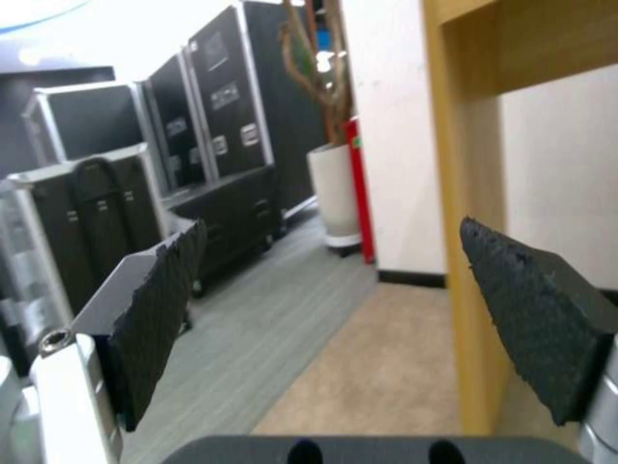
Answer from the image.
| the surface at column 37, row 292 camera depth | 1315 mm |
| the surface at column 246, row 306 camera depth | 1632 mm |
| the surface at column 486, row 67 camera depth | 642 mm |
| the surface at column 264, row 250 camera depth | 2312 mm |
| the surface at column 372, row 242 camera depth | 1609 mm |
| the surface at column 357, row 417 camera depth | 862 mm |
